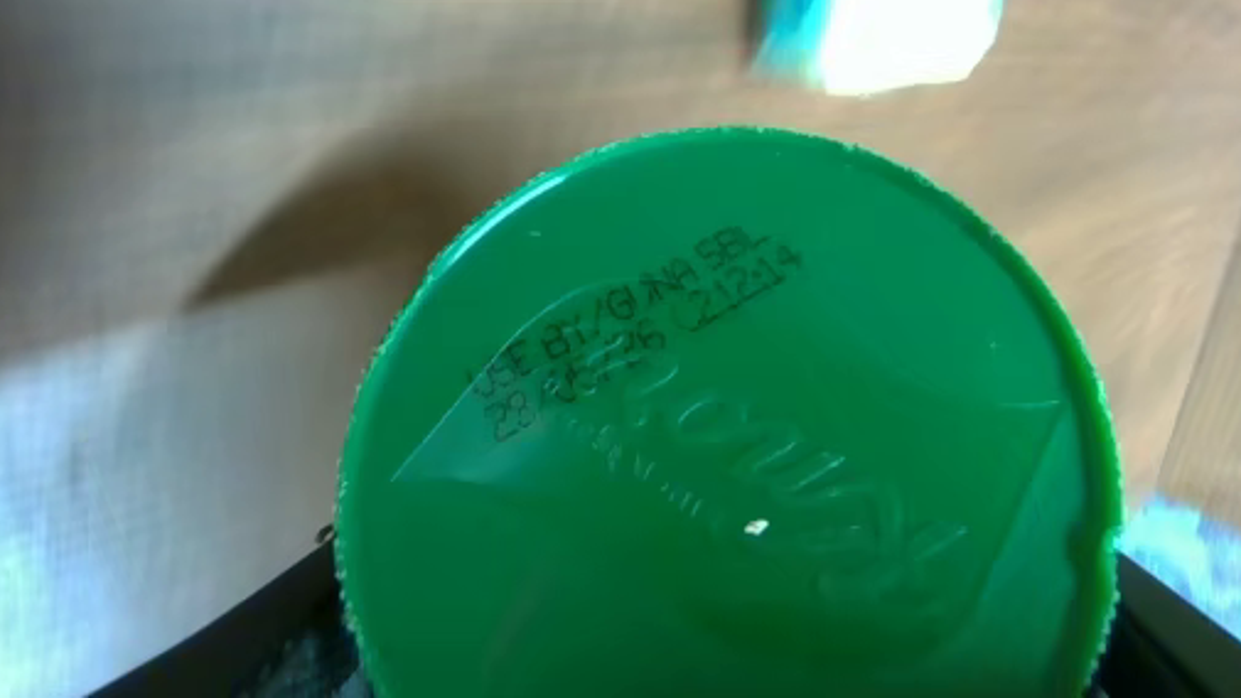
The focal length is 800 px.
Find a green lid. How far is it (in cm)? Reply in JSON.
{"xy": [731, 455], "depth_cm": 6.6}
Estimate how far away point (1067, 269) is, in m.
0.343
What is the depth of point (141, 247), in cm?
10.1
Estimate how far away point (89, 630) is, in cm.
11.0
